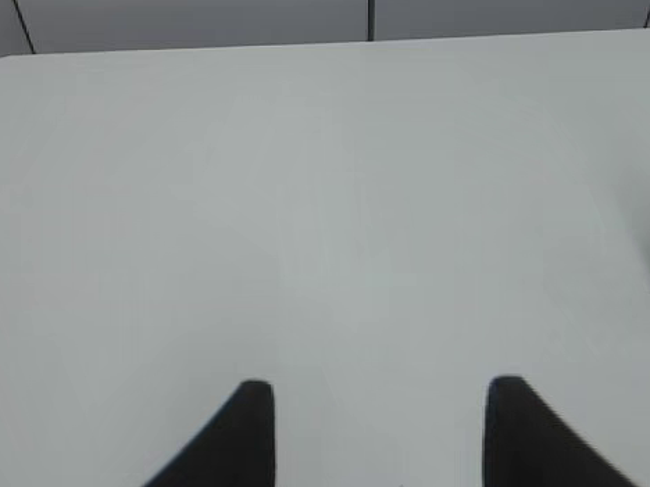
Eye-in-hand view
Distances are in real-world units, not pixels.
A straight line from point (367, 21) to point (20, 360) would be 565 mm long.
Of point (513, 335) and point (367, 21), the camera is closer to point (513, 335).
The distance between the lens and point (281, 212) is 519 mm.
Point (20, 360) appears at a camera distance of 434 mm.
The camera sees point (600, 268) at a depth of 467 mm.
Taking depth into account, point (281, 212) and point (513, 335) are 195 mm apart.
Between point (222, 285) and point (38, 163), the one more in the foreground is point (222, 285).
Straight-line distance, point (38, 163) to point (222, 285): 214 mm.
